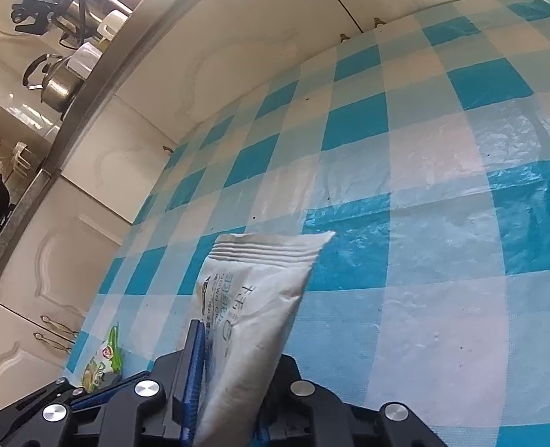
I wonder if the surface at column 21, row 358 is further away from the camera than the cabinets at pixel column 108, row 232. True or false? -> False
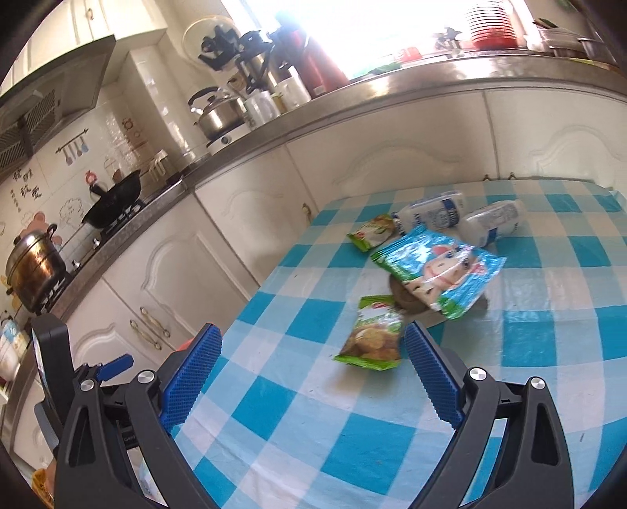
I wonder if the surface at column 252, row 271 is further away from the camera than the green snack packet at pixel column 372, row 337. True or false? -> True
